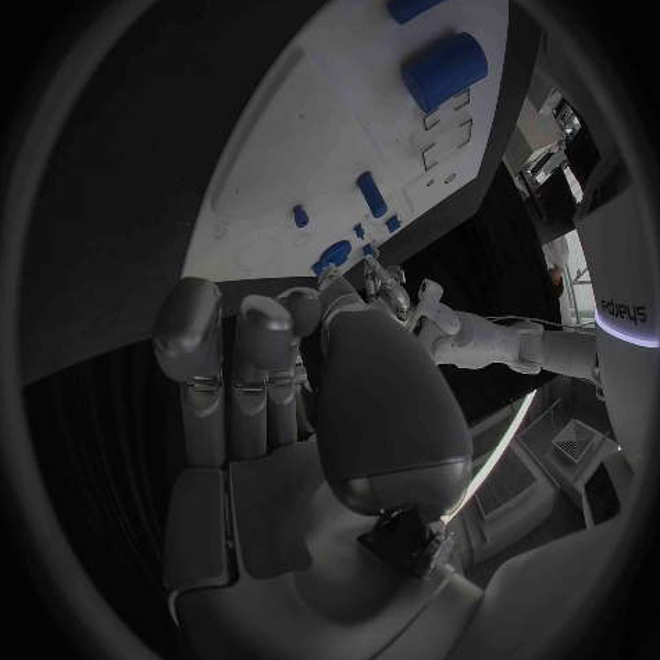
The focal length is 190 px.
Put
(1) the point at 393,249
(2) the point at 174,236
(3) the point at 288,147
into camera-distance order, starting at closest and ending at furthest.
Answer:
(3) the point at 288,147 < (2) the point at 174,236 < (1) the point at 393,249

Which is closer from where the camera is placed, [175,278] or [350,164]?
[350,164]

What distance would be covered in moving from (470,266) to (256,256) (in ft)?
5.566

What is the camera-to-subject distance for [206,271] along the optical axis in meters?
0.186

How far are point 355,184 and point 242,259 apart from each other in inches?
5.84

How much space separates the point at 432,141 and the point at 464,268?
1.584 meters

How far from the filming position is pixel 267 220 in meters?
0.154

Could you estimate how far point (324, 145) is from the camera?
0.111 metres

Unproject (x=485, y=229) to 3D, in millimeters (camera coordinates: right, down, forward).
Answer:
(1249, -638, 1105)

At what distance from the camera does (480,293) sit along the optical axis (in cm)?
127.9

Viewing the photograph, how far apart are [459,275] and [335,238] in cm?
153.1

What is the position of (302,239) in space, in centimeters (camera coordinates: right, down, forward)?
(-3.8, -10.0, 24.4)

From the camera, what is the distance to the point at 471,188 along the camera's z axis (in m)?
0.327

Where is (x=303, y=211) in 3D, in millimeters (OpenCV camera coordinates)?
(-24, -88, 159)

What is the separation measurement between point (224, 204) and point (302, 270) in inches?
8.93

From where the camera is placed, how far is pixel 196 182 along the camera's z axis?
100 mm

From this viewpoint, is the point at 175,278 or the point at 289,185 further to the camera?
the point at 175,278

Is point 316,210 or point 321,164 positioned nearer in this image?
point 321,164

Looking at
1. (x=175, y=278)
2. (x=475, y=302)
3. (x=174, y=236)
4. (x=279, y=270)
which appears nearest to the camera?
(x=174, y=236)

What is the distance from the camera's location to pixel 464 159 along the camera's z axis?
0.648 feet

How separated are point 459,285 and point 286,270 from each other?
5.102 ft

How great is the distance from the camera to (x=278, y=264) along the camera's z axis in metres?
0.272

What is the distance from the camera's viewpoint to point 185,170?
8.7 centimetres
